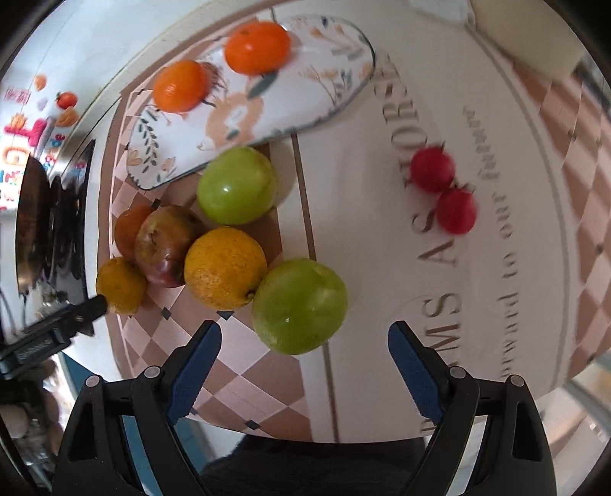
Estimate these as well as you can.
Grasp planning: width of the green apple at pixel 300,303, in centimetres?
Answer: Somewhere near 5.1 cm.
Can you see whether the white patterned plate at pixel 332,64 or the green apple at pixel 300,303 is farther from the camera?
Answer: The white patterned plate, I'd say.
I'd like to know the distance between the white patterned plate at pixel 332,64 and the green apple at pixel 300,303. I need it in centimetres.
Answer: approx 19.6 cm
